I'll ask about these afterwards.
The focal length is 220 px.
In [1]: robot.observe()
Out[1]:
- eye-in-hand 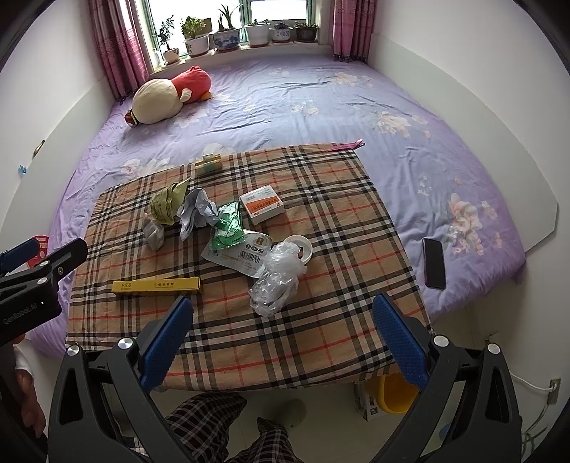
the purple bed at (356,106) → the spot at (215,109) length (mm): 744
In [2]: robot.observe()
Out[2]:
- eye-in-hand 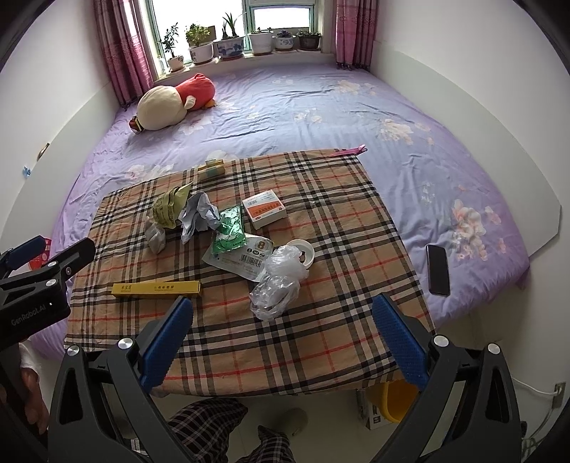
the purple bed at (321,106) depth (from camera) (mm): 1032
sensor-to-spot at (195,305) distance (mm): 247
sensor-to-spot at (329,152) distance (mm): 405
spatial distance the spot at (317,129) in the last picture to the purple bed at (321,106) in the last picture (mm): 268
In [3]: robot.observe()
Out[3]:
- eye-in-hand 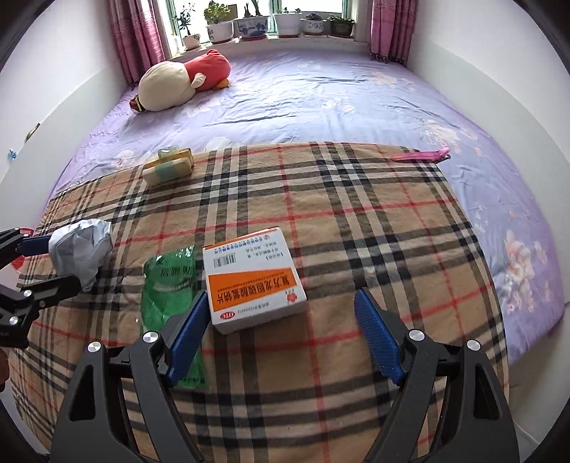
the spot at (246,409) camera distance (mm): 88
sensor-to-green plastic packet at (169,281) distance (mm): 121
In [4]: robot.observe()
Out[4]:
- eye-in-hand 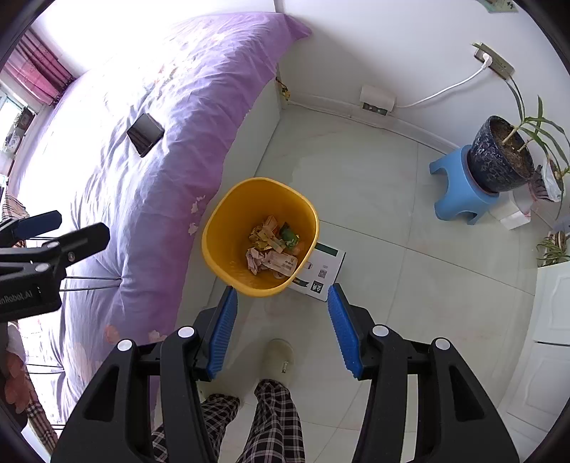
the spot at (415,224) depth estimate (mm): 749
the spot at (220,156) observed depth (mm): 464
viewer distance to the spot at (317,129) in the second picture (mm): 892
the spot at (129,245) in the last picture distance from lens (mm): 327
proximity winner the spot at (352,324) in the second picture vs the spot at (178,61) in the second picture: spot at (352,324) in the second picture
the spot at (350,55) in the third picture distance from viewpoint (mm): 1131
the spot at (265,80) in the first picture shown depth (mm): 1147
